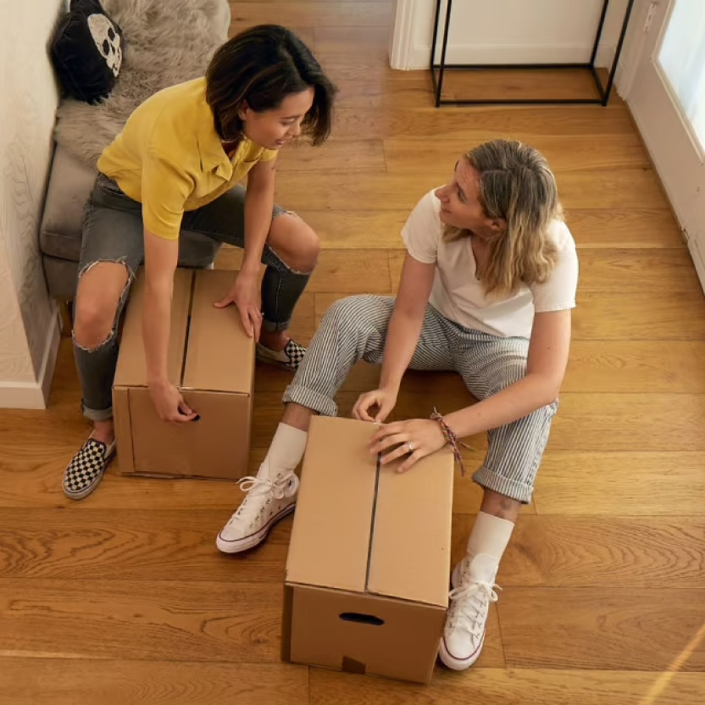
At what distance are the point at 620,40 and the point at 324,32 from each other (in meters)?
1.00

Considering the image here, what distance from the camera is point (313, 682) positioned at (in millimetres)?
1479

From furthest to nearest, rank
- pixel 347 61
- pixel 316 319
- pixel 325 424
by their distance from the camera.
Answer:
pixel 347 61
pixel 316 319
pixel 325 424

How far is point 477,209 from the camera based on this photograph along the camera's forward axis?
4.68 ft

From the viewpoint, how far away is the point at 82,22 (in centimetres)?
192

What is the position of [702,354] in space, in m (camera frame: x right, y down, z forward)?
(0.84, 0.01, 2.07)

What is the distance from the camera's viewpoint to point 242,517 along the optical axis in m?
1.61

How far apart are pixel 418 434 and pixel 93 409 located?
0.69m

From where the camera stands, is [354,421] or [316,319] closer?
[354,421]

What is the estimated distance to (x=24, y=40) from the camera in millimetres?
1663

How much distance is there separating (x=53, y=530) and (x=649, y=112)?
206cm

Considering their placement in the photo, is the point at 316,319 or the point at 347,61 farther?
the point at 347,61

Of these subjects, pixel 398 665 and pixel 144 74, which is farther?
pixel 144 74

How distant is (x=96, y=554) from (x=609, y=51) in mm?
2286

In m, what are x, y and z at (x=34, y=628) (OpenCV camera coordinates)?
(-0.56, 0.48, 1.51)

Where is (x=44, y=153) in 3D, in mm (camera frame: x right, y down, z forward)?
(-643, -415, 1802)

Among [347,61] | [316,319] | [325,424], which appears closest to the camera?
[325,424]

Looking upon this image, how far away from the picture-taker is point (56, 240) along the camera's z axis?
173 centimetres

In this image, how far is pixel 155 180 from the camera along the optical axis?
1.43 metres

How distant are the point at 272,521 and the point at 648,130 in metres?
1.73

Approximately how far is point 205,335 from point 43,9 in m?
0.81

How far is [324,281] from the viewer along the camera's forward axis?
7.09 ft

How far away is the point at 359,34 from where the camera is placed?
298 centimetres
